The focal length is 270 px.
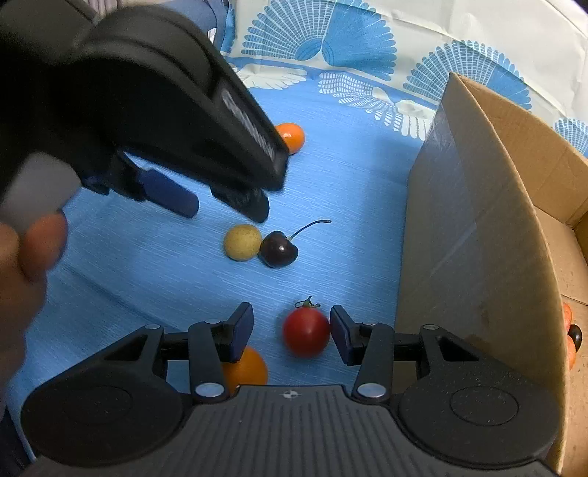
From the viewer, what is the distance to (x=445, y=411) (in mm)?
45

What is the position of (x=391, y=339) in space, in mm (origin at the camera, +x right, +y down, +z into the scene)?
(33, 31, 82)

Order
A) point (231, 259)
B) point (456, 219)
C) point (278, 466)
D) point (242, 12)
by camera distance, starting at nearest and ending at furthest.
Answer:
point (278, 466) < point (456, 219) < point (231, 259) < point (242, 12)

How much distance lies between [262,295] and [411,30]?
482mm

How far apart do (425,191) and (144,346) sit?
0.226 m

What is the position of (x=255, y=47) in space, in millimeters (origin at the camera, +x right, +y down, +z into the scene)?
(-66, -369, 407)

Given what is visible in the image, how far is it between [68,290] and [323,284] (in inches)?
8.42

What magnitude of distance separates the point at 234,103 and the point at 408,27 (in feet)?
1.548

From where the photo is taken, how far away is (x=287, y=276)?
0.206 meters

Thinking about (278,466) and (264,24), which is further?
(264,24)

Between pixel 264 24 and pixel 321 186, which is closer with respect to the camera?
pixel 321 186

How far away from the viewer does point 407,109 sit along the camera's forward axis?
1.274 feet

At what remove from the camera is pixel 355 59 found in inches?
15.46

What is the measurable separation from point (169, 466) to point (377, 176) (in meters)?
0.301

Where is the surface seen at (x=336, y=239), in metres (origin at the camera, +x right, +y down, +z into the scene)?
(0.038, -0.006, 0.232)

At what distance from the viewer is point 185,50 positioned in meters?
0.048

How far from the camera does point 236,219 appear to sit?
0.761ft

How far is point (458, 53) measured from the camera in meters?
0.322

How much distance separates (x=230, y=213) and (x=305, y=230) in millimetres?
66

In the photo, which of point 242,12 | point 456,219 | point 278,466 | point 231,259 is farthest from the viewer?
point 242,12

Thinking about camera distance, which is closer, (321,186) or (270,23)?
(321,186)

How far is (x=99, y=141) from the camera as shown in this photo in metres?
0.069

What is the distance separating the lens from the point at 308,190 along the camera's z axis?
0.261m
